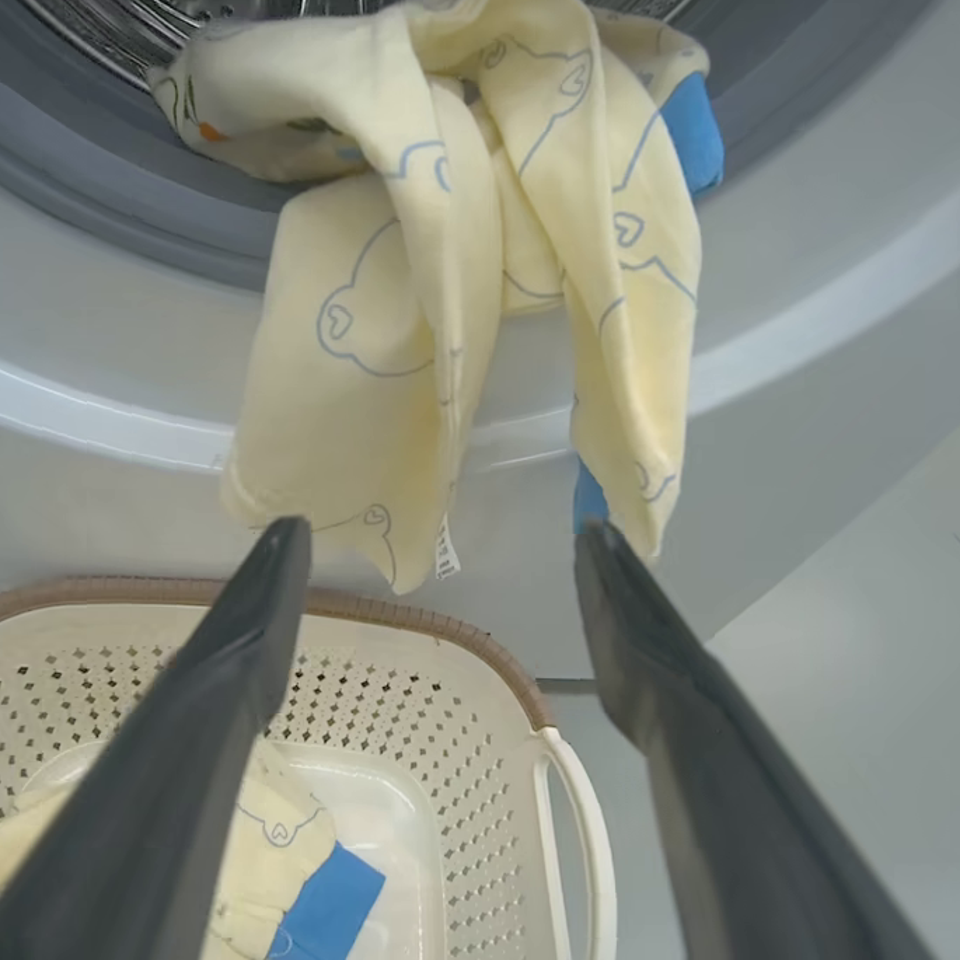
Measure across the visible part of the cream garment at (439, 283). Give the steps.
Physical span ≈ 12.7 cm
Opposite edges: (264, 313), (698, 239)
Apparent span = √((698 − 264)² + (313 − 239)²) = 440 px
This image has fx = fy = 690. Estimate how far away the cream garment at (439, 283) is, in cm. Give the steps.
Depth = focal length × physical span ÷ apparent span = 690 × 12.7 ÷ 440 = 19.9 cm
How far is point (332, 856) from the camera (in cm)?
37.4
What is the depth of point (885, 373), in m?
0.27
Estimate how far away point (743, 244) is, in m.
0.24
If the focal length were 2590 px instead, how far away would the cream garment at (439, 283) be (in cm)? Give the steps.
Depth = focal length × physical span ÷ apparent span = 2590 × 12.7 ÷ 440 = 74.8 cm
